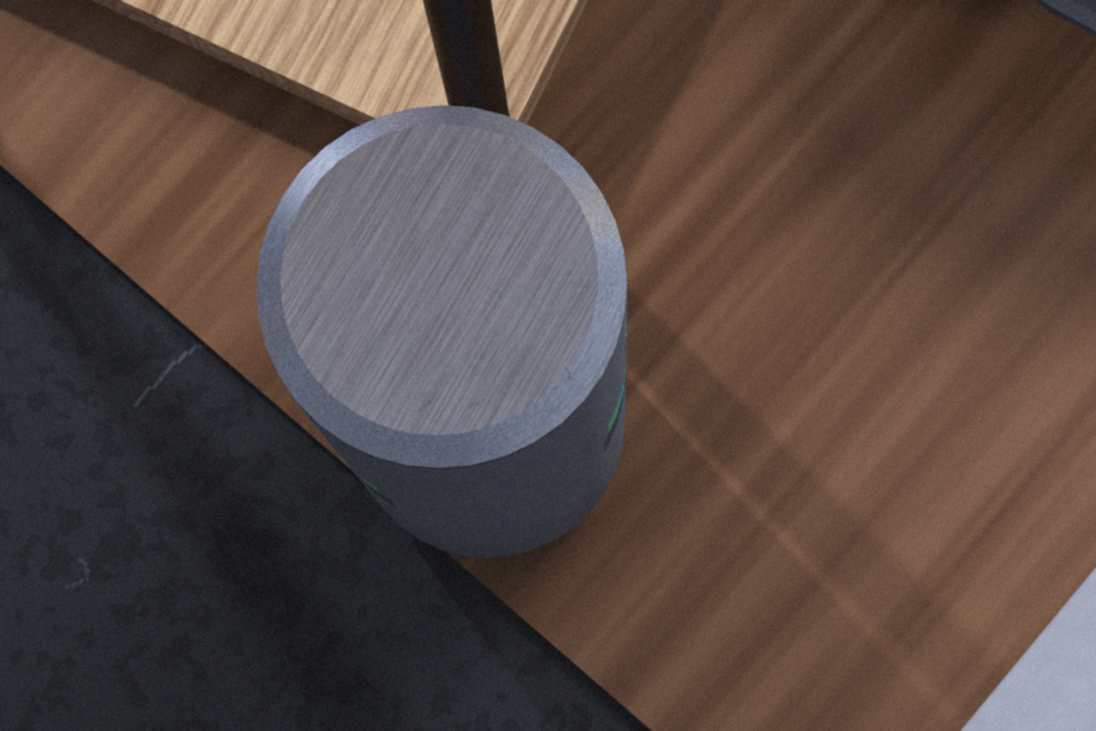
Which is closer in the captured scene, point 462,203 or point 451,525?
point 462,203

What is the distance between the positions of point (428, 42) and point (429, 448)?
15.7 cm

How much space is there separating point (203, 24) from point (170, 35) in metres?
0.01

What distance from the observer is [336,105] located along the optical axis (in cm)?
46.5

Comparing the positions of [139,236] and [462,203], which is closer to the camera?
[462,203]

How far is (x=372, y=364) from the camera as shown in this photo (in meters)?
0.33

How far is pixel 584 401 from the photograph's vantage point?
0.33 meters

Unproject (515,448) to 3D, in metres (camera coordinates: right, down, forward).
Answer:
(-0.005, 0.012, 0.327)

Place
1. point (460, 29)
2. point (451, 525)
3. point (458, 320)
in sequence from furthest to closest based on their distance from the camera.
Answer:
point (451, 525), point (460, 29), point (458, 320)

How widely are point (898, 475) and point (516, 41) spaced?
0.375 ft

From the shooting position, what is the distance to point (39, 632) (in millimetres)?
457

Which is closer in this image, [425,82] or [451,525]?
[451,525]

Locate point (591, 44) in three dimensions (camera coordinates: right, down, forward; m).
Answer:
(0.009, -0.065, 0.473)

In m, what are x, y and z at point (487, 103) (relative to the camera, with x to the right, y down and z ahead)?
(-0.010, -0.045, 0.396)

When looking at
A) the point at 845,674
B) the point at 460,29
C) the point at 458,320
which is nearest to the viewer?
the point at 458,320

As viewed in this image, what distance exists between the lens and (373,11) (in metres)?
0.46

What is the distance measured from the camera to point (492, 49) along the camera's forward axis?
1.227 ft

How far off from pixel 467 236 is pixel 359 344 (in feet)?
0.07

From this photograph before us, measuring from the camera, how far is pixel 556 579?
454 millimetres

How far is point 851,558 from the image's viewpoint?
0.45m

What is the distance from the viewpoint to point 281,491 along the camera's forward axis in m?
0.46

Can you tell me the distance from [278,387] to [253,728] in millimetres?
67

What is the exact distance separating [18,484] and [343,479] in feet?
0.21
